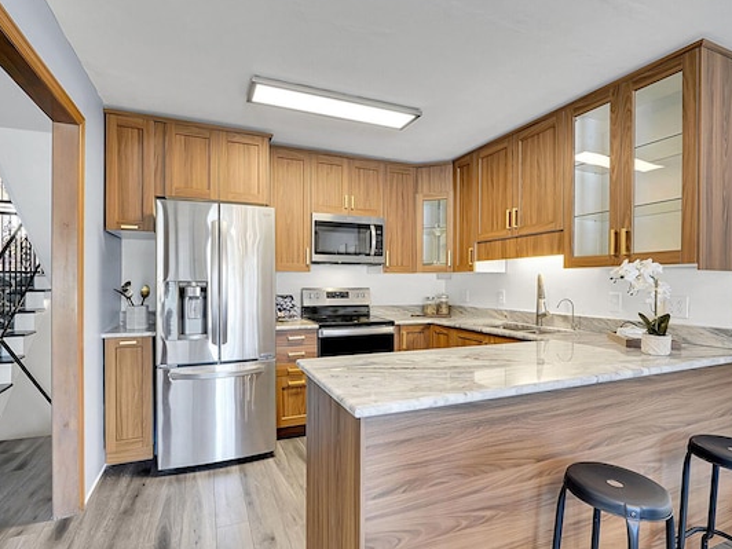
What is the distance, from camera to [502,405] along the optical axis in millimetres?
1457

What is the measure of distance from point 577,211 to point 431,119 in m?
1.23

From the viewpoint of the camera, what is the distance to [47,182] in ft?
9.10

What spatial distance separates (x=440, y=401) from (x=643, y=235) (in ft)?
6.15

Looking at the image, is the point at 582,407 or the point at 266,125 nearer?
the point at 582,407

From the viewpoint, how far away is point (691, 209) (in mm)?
2106

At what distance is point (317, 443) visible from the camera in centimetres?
159

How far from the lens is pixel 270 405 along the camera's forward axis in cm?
296

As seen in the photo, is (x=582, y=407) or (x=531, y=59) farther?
(x=531, y=59)

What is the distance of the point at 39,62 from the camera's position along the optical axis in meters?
1.69

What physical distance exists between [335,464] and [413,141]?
286cm

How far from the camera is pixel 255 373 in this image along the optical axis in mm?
2906

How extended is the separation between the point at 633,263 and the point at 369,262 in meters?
2.25

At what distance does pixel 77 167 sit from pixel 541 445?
271cm

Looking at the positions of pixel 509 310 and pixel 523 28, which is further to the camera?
pixel 509 310

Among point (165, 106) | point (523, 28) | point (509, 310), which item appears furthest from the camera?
point (509, 310)

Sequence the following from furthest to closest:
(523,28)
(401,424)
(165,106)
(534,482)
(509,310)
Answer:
(509,310), (165,106), (523,28), (534,482), (401,424)

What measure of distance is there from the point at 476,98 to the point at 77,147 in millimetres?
2457

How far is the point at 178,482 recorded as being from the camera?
100 inches

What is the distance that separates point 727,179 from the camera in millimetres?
2175

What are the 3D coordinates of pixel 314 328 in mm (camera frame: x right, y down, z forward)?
(-439, 455, 3332)

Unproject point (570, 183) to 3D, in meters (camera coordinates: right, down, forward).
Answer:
(1.38, -0.61, 2.79)

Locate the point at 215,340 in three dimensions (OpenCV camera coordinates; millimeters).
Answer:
(-1069, 470, 2775)
